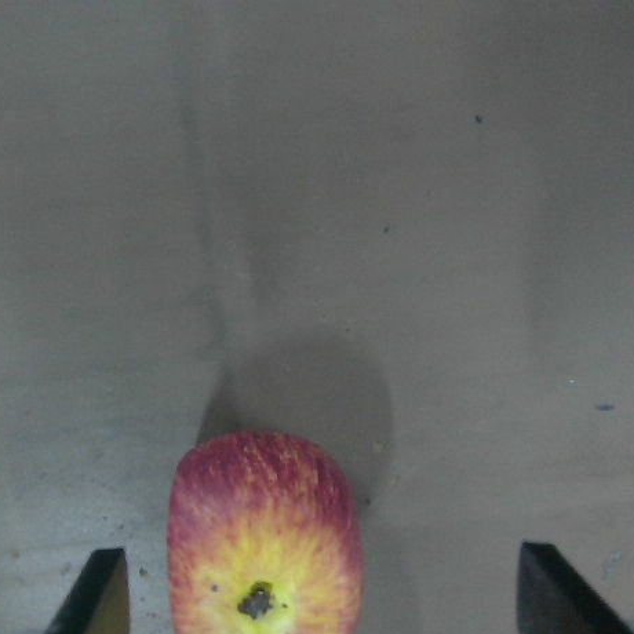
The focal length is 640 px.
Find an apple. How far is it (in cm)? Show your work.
Pixel: (263, 538)
Opposite edges: (168, 546), (360, 546)
Span in pixels = 360 - 168 = 192 px
Actual span ~ 5.4 cm
Distance from the camera = focal length * actual span / span in pixels = 640 * 5.4 / 192 = 18.0 cm
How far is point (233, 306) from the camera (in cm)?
22.3
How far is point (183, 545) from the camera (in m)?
0.176
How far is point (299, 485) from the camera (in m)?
0.180
